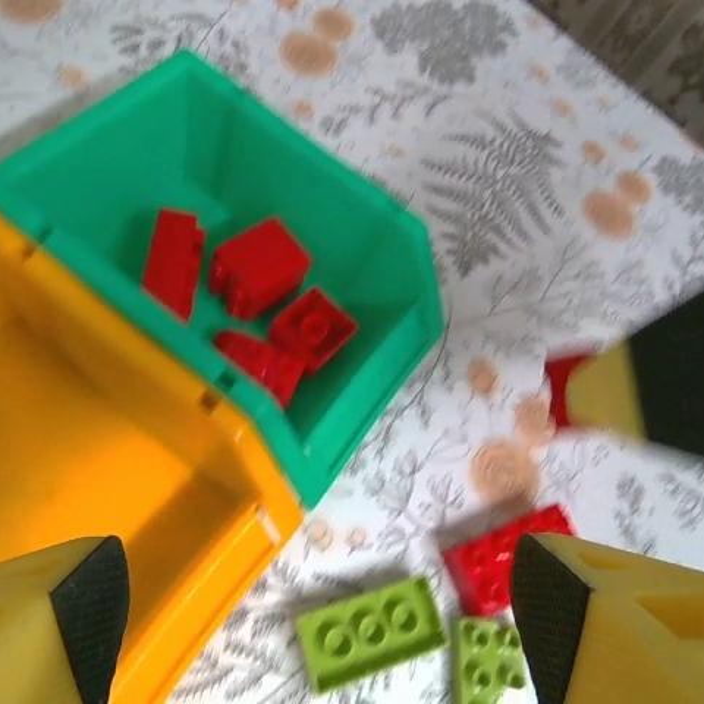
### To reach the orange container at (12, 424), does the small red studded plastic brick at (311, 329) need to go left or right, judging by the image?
left

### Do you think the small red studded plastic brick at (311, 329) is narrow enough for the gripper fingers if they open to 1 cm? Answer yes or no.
no

